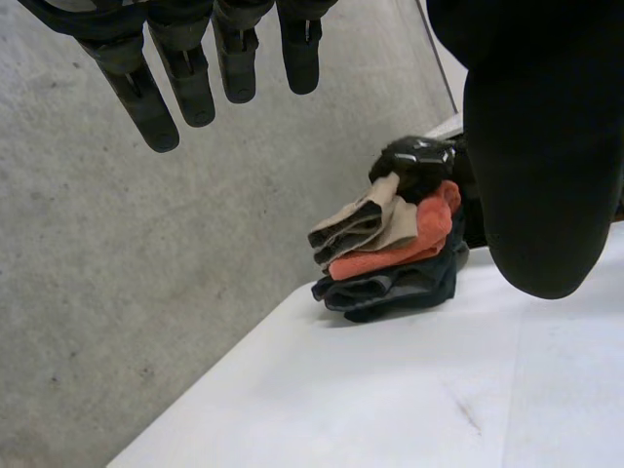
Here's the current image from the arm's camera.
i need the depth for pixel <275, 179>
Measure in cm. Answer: Roughly 100.0 cm.
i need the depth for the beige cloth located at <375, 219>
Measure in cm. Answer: Roughly 55.4 cm.
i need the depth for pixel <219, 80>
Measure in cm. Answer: Roughly 91.3 cm.
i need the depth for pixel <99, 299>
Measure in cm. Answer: Roughly 60.8 cm.
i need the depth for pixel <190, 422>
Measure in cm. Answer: Roughly 57.3 cm.
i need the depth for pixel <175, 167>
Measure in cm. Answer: Roughly 77.4 cm.
